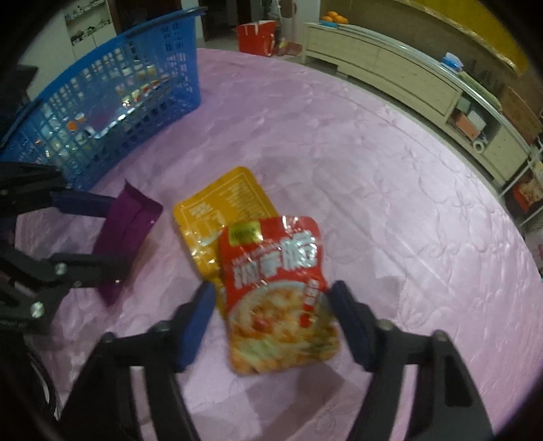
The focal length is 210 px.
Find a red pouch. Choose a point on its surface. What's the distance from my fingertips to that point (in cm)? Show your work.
Where the fingertips would meet: pixel (273, 287), depth ~ 12.9 cm
Red pouch: pixel (278, 299), depth ~ 10.2 cm
Ahead = object depth - fingertip depth = 10.2 - 12.9 = -2.7 cm
Right of the fingertips ~ 0.2 cm
Down from the fingertips ~ -0.2 cm
Total distance = sqrt(ahead**2 + right**2 + down**2) = sqrt((-2.7)**2 + 0.2**2 + (-0.2)**2) = 2.7 cm
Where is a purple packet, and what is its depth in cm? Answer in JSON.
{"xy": [126, 234], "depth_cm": 11.3}
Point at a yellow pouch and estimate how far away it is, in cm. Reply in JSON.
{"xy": [217, 204], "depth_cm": 13.4}
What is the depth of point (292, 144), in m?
0.167
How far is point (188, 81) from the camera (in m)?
0.163
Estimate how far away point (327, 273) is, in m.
0.122
